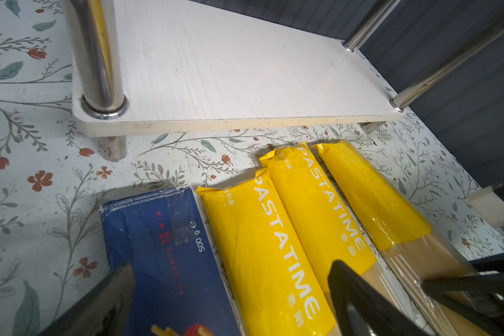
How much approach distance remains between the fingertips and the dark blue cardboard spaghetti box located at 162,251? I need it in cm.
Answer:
4
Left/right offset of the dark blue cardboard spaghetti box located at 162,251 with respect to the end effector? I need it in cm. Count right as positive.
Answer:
-5
